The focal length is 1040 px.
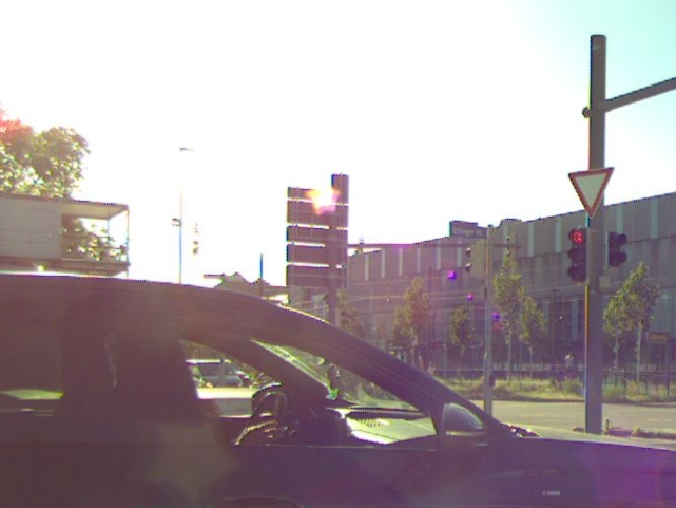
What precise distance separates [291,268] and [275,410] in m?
28.8

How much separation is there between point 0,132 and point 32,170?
351 centimetres

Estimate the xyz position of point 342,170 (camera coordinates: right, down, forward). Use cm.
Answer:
(24, -254, 3432)

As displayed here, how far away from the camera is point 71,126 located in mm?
71589

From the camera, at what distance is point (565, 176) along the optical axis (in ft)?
52.7

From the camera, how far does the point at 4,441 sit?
3070 millimetres

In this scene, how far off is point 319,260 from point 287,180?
101 inches

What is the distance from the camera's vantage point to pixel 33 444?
3.05 m

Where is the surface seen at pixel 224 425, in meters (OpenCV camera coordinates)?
(-0.50, 0.76, 4.88)

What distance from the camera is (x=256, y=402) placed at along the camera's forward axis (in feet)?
15.6

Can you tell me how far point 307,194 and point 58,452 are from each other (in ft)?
101

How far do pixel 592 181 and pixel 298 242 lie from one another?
18586 mm

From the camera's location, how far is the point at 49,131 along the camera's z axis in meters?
71.6

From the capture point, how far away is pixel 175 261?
45.3 m

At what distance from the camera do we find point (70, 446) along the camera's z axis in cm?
315

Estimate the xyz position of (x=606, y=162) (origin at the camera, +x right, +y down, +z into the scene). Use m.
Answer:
(4.14, -1.39, 15.79)

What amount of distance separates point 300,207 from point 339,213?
4.09ft

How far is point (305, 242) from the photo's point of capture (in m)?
33.9
